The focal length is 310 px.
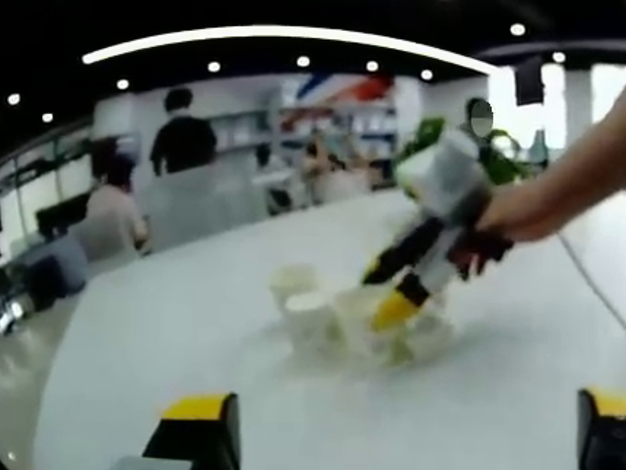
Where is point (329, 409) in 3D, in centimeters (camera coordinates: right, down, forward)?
(0.8, 17.7, 28.6)

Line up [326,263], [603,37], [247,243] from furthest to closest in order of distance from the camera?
[603,37] → [247,243] → [326,263]

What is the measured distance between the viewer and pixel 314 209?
128.0 centimetres

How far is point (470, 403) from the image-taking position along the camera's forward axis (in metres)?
0.245

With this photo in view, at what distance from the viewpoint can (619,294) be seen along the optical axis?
1.064ft

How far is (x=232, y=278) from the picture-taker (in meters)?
0.689

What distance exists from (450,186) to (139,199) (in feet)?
3.592

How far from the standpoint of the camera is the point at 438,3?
3034 millimetres

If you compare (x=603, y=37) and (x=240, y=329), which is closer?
(x=240, y=329)

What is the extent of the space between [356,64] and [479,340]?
19.420 ft

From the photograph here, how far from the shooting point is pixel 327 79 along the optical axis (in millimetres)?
5133

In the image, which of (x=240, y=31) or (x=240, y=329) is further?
(x=240, y=31)

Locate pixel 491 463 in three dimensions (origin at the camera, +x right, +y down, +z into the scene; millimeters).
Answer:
(134, 191, 174)

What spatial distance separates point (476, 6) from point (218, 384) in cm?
463.1

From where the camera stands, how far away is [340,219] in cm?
105.8

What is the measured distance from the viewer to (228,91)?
180.41 inches

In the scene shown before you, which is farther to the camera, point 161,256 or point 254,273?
point 161,256

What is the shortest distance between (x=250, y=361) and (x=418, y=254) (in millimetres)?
258

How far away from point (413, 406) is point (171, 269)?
775 millimetres

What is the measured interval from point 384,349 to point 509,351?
6.16 inches

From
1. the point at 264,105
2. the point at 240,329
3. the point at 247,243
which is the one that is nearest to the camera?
the point at 240,329

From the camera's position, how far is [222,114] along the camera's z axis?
15.171 ft

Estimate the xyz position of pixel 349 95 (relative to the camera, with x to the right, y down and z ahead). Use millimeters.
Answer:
(534, -2559, 5312)
